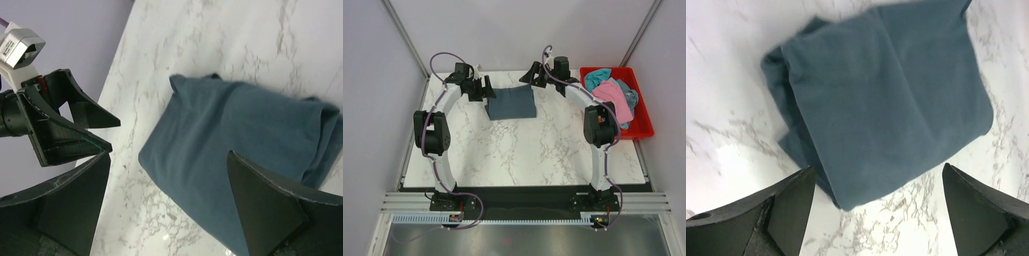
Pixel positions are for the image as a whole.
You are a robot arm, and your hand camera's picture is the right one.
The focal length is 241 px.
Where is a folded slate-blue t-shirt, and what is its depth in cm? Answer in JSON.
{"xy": [883, 92], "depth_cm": 24.9}
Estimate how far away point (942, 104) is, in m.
0.285
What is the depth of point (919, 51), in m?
0.274
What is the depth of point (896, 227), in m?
0.339
